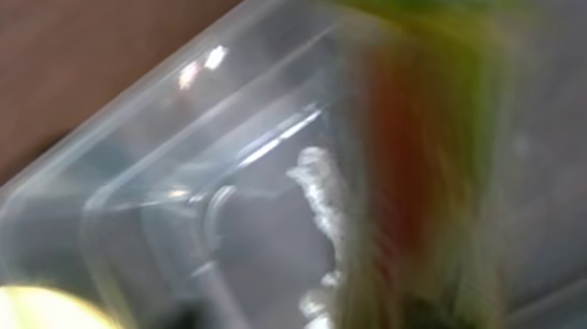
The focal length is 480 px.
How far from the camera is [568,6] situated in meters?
0.186

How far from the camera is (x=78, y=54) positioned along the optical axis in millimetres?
265

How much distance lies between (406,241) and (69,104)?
0.197m

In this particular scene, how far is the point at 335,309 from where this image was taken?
0.667ft

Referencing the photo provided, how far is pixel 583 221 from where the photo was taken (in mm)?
184

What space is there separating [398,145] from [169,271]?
0.418 ft

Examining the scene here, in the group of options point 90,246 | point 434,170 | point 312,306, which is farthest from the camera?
point 90,246

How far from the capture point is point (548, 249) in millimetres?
188

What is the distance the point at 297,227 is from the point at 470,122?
0.087m

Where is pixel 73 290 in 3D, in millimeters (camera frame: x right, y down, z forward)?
(-112, 64, 243)

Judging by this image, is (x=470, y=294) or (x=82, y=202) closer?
(x=470, y=294)

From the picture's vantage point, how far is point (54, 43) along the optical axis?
10.62 inches

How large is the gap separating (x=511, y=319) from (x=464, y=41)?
11.6 cm

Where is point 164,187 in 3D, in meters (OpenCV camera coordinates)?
(-0.064, 0.012, 0.239)

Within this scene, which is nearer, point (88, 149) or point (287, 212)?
point (287, 212)

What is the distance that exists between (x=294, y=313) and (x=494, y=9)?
156 millimetres

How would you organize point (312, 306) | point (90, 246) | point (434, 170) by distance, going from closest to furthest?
point (434, 170)
point (312, 306)
point (90, 246)

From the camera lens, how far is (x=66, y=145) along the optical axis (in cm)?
26.2

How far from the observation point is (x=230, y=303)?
8.82 inches

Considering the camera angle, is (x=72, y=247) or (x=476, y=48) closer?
(x=476, y=48)

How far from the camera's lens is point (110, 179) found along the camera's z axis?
250mm

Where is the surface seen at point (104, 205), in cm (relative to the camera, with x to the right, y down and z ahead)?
(-9.9, 2.2, 25.1)

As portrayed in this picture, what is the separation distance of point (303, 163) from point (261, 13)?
7.5 cm
